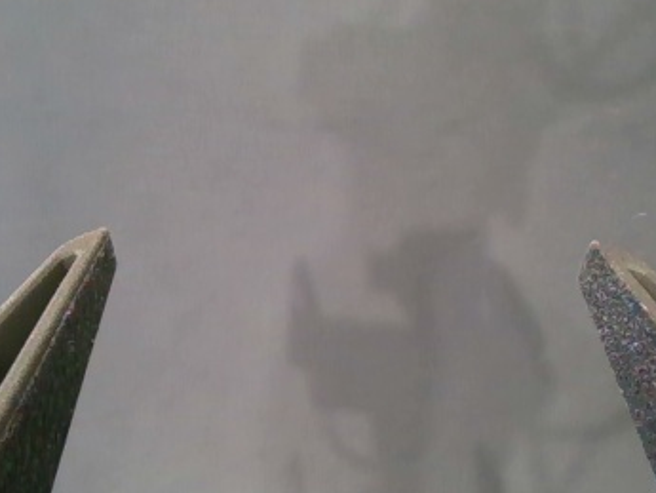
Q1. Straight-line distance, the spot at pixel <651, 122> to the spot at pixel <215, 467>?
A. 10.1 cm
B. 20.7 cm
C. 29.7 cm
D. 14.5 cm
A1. C. 29.7 cm

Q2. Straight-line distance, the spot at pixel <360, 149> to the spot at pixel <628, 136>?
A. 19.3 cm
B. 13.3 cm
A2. B. 13.3 cm

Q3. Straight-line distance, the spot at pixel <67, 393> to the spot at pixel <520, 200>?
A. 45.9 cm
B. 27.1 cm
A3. B. 27.1 cm

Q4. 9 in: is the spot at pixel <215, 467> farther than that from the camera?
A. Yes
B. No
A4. A. Yes

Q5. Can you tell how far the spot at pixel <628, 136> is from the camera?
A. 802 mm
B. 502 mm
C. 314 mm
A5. C. 314 mm

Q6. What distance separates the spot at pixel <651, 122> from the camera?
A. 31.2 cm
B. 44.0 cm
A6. A. 31.2 cm

